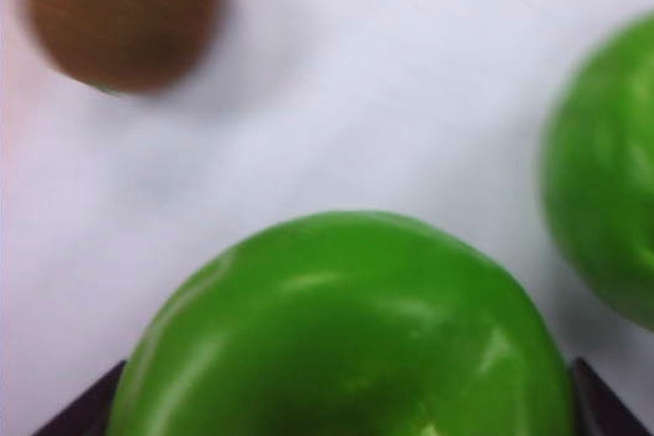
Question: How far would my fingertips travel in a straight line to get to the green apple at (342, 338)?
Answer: 17 mm

